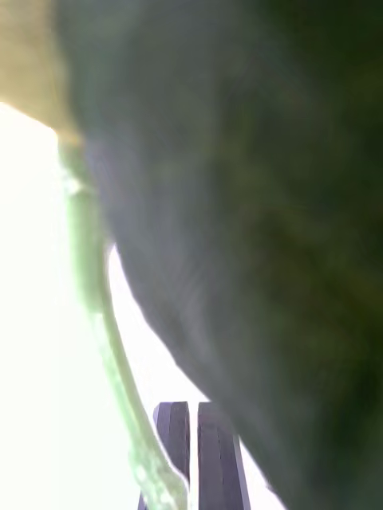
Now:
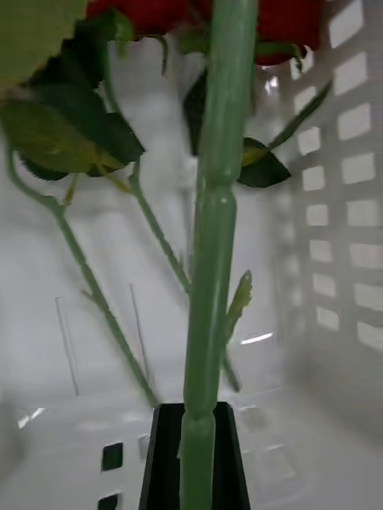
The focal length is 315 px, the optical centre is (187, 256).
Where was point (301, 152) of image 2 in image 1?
out of view
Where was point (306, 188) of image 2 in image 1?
out of view
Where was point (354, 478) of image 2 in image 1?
out of view
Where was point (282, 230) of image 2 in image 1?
out of view
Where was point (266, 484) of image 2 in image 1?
out of view
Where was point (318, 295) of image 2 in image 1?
out of view
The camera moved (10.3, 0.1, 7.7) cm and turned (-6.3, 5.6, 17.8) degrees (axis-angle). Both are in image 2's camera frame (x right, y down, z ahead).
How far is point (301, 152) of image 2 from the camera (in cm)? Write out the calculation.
In image 1: out of view, so can't triangulate
Depth ≈ 21.1 cm
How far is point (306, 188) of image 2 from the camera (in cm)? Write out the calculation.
In image 1: out of view, so can't triangulate
Depth ≈ 21.3 cm
